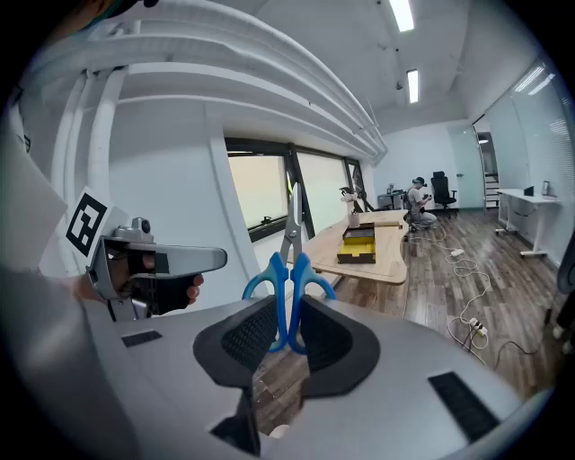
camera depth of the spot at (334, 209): 2.347m.
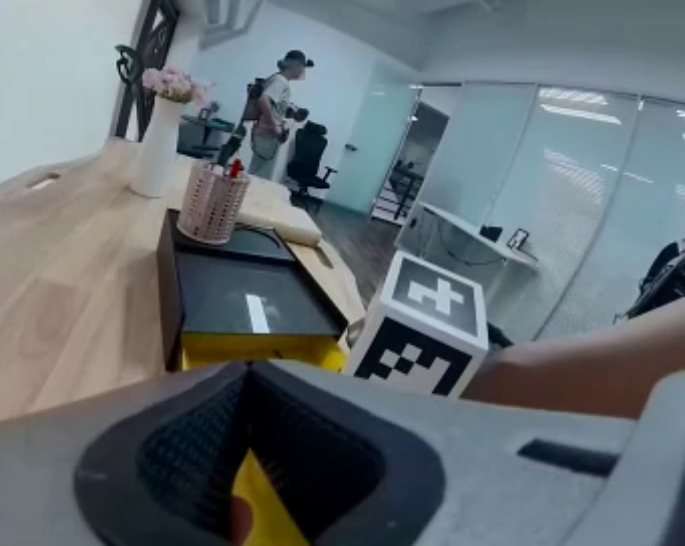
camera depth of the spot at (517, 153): 3.022m.
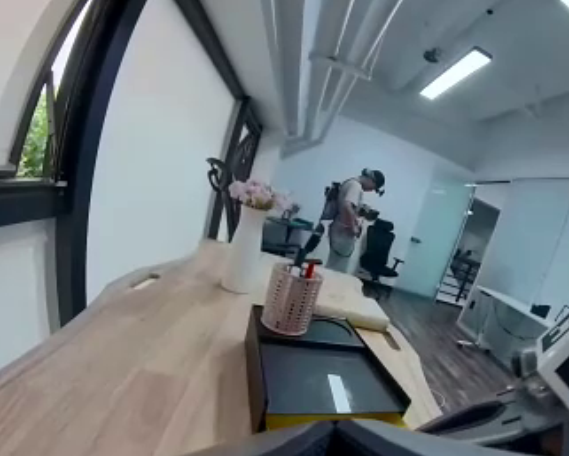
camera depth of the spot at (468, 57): 2.103m.
